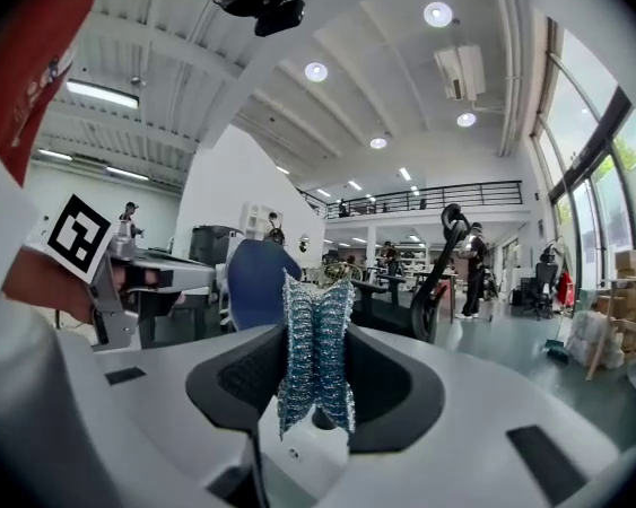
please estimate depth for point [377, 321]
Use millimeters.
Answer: About 836 millimeters from the camera.
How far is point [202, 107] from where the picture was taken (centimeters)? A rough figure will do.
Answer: The camera is 163 centimeters from point [202, 107].
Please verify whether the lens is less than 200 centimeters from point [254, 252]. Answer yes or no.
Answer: yes
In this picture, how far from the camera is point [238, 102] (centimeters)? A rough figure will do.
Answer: About 140 centimeters from the camera.
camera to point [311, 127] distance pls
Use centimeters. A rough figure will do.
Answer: Depth: 578 centimeters.
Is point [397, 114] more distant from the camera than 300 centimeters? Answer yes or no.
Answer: yes
